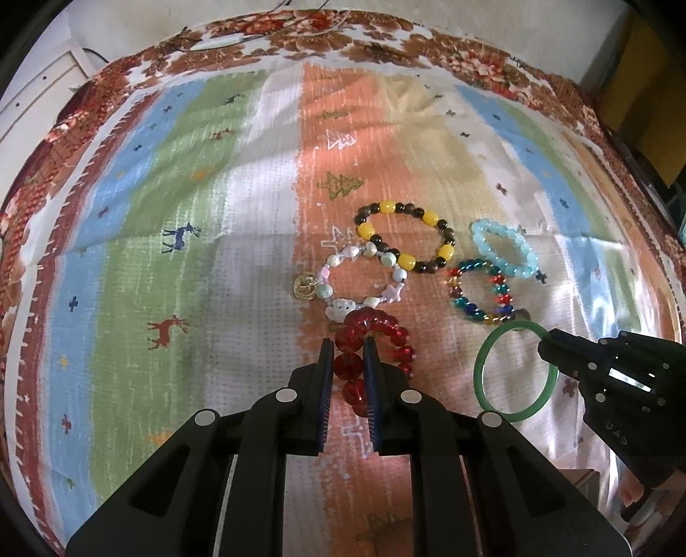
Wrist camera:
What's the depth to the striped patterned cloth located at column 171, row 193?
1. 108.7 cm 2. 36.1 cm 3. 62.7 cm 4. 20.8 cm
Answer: 4
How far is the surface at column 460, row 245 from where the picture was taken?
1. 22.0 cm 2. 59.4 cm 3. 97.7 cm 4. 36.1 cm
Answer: 1
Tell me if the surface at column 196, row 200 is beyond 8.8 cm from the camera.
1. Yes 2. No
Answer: 1
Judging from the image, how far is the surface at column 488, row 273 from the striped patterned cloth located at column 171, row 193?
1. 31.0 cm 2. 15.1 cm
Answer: 1
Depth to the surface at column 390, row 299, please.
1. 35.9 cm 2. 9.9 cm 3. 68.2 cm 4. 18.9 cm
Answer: 4
